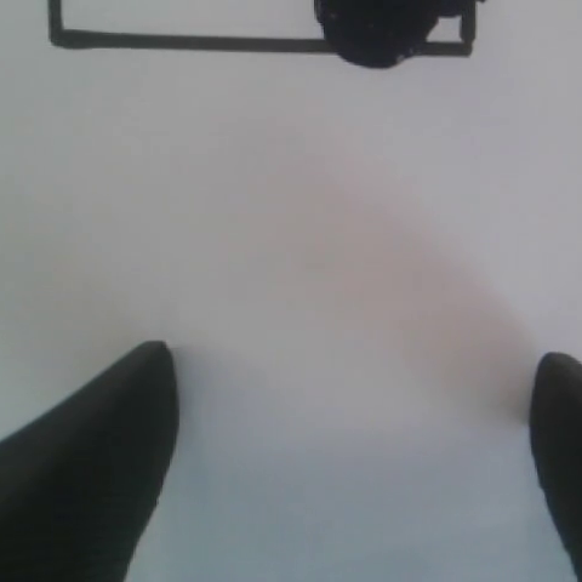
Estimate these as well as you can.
Query: vertical gripper-frame offset to the square at x=218, y=41, in centimetres?
Result: 7 centimetres up
Query: how far sideways is the square at x=218, y=41 from the tool tip
Report lengths in centimetres.
Result: 3 centimetres left
